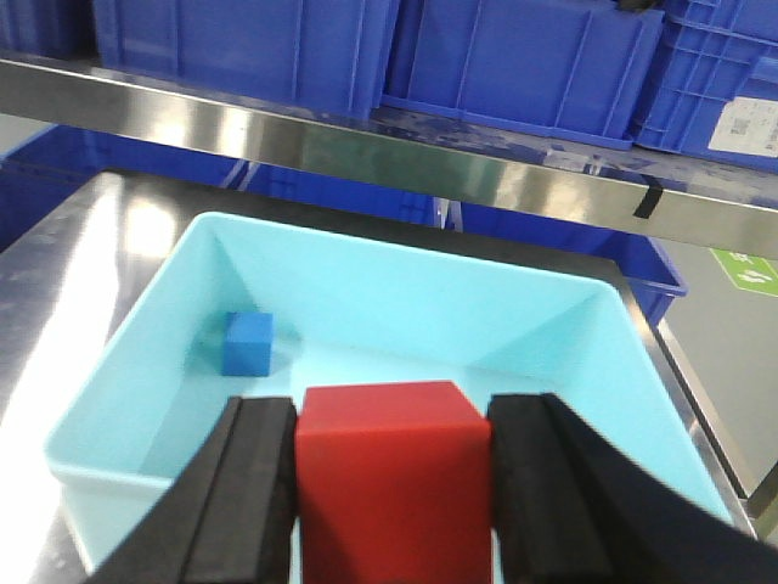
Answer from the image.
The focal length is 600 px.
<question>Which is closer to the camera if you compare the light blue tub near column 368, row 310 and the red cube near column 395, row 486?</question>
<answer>I'd say the red cube.</answer>
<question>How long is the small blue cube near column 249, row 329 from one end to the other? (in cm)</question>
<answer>4.6 cm, roughly.</answer>
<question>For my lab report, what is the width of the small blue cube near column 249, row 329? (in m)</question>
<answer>It's about 0.032 m across.</answer>
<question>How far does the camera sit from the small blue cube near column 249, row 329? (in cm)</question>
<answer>Estimated at 43.3 cm.</answer>
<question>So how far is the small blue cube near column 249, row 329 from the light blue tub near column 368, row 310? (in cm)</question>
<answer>9.4 cm or so.</answer>
